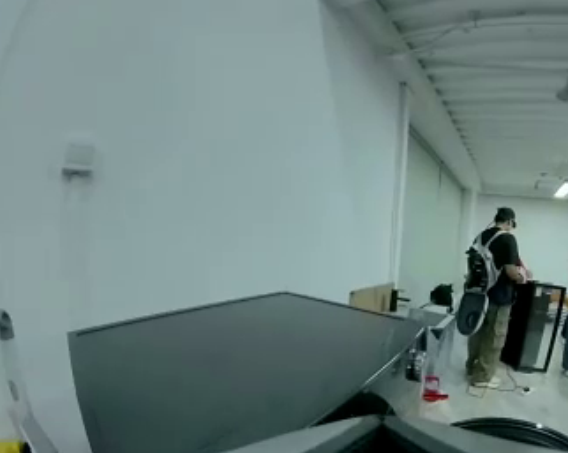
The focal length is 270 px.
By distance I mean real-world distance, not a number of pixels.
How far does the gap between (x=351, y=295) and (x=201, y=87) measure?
136.0 centimetres

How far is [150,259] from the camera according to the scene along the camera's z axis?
0.850 meters

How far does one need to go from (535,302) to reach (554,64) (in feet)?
7.930

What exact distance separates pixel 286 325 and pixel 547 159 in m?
4.903

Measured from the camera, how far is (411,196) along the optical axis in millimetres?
2774

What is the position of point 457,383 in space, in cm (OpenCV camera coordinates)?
(163.9, 153.9, 193.0)

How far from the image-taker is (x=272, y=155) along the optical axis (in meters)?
1.191

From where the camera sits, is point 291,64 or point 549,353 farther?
point 549,353

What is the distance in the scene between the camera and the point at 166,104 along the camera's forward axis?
87.6 cm

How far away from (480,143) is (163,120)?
417.2 cm

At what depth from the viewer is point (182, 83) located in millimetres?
905

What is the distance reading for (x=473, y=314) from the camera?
6.146ft

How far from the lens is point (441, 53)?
1857 mm

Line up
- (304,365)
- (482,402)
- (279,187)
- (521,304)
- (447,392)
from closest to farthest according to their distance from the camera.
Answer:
(304,365) < (279,187) < (482,402) < (447,392) < (521,304)

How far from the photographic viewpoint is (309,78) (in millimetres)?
1330

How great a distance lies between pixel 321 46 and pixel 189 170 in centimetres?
101.2

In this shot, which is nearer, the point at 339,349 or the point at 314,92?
the point at 339,349

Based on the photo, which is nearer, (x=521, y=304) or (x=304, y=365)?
(x=304, y=365)

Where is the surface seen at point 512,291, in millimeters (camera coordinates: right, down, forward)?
(2027, 526, 1763)

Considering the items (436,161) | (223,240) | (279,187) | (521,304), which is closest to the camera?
(223,240)

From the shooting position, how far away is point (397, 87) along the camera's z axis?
2.077 metres

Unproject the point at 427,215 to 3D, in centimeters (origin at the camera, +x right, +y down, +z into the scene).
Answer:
(186.0, -20.1, 320.5)

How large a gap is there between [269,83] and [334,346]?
1112 mm
